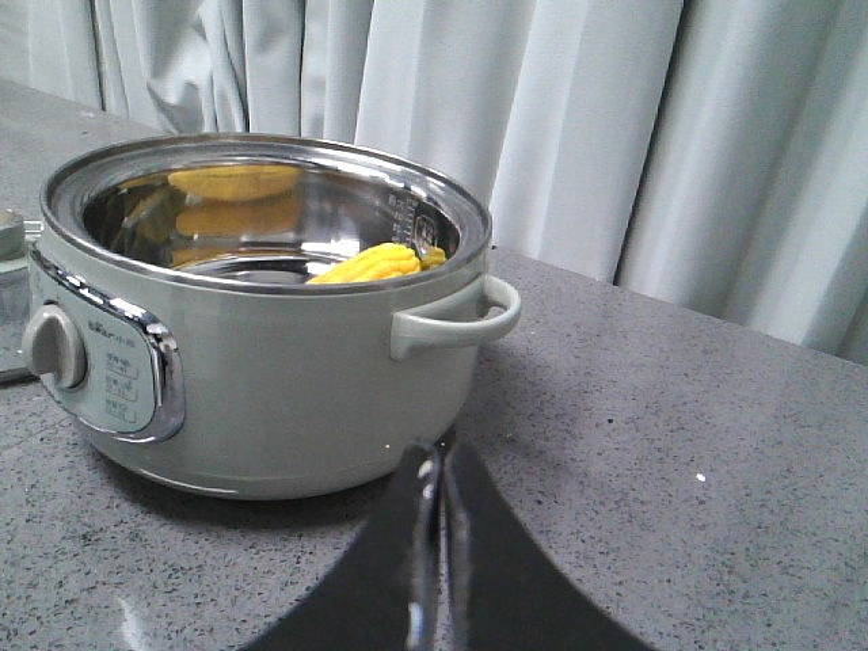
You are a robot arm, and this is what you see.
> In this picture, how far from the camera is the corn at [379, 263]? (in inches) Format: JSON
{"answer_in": 16.3}
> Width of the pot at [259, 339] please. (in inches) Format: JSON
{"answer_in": 8.8}
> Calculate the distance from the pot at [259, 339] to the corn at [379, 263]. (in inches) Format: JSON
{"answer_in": 5.5}
